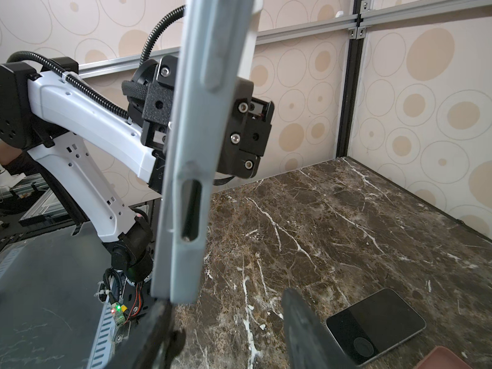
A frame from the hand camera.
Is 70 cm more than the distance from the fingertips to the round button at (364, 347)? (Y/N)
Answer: Y.
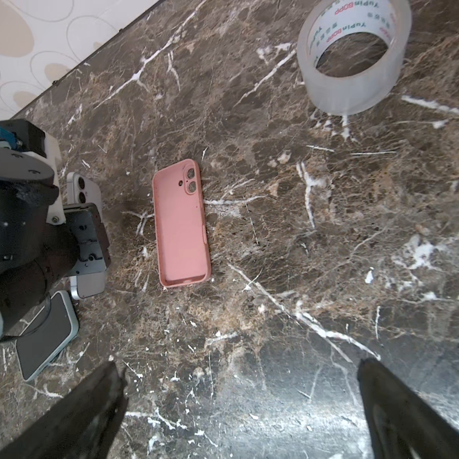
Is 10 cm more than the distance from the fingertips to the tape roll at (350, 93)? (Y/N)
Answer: N.
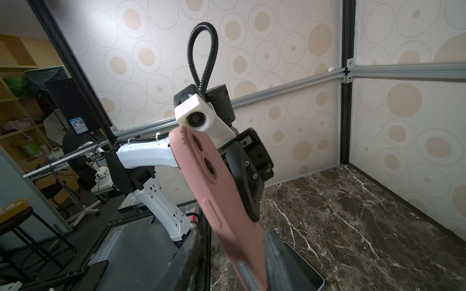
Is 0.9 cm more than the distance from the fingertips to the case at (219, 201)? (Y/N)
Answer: N.
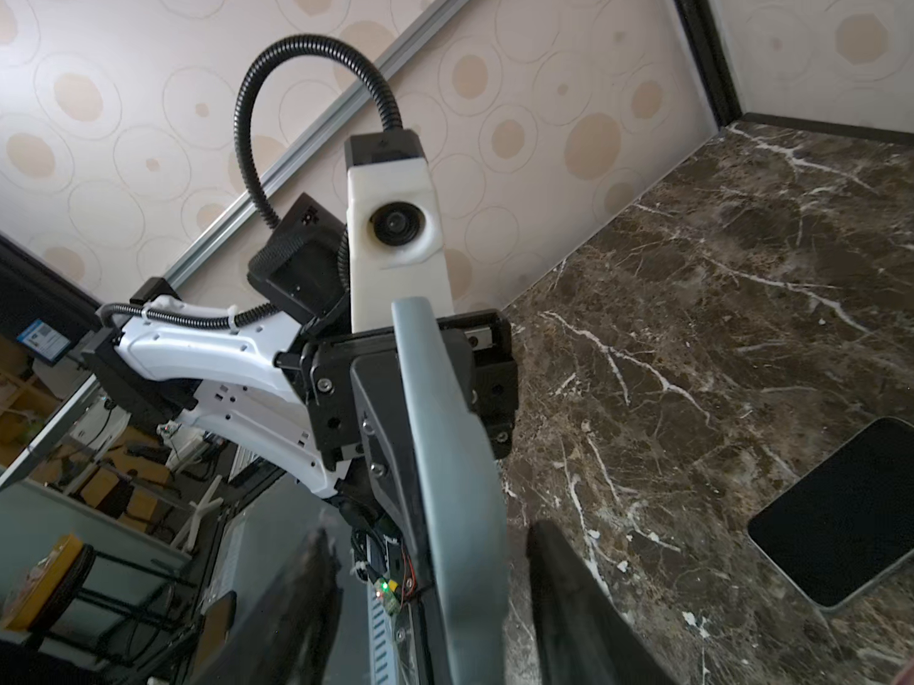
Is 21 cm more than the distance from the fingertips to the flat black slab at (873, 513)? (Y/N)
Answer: N.
